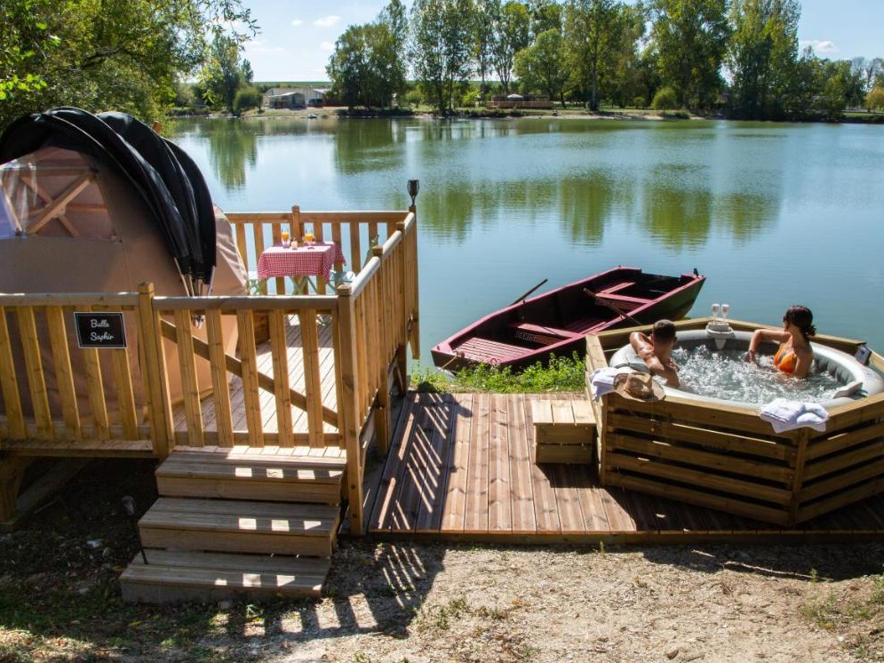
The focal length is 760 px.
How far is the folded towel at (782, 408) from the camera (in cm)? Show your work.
Edge pixels: (760, 409), (802, 409)
Physical size ≈ 31.3 cm
Size in the image = 802 − 760 = 42 px
Distance = focal length × physical size / size in the image = 760 × 31.3 / 42 = 566.4 cm
